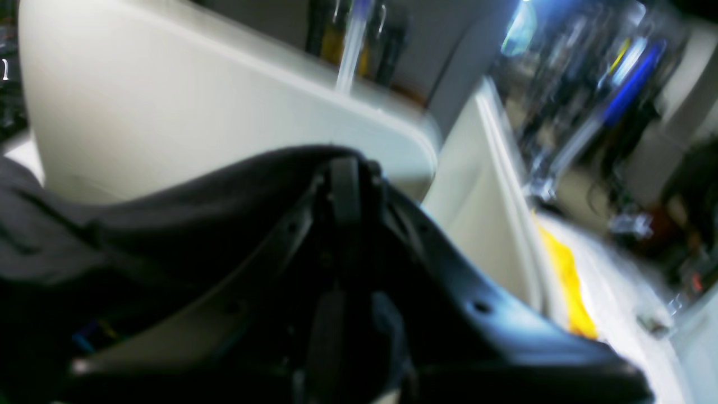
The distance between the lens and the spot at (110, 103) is 50.5 cm.
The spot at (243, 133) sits 47.2 cm from the camera.
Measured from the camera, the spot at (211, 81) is 44.3 cm away.
